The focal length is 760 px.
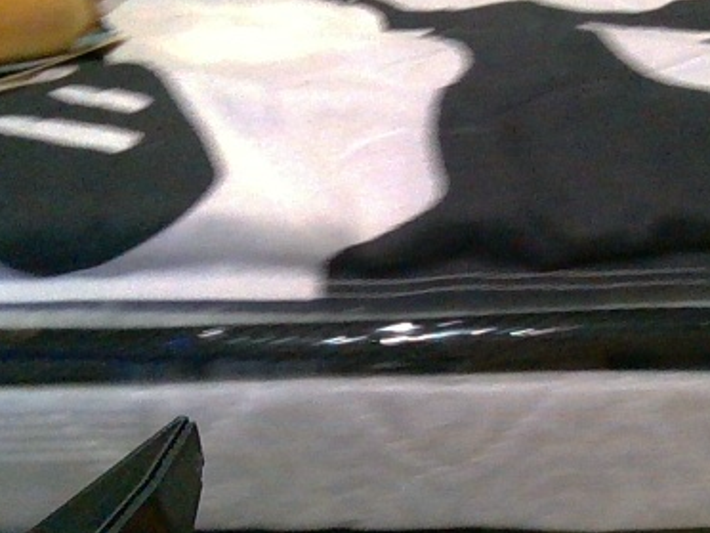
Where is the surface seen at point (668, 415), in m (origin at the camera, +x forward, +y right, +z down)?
(0.175, 0.075, 0.036)

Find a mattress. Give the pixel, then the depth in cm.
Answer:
(445,451), 18.4 cm

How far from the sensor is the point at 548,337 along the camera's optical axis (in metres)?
0.171

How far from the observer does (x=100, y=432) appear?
18.4cm

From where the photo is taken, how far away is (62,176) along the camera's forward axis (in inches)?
7.54

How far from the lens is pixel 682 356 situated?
6.75 inches

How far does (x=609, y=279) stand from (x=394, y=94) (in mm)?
88

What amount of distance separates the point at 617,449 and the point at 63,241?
0.454 feet

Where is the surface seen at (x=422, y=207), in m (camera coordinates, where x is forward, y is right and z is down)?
(0.184, 0.017, -0.014)

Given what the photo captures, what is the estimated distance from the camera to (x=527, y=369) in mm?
175

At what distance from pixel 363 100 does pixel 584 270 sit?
0.277 ft

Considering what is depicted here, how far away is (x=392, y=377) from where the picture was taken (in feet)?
0.581

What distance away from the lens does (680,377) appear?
0.172 m

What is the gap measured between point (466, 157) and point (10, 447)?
13.2cm

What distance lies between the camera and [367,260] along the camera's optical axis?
0.180 m
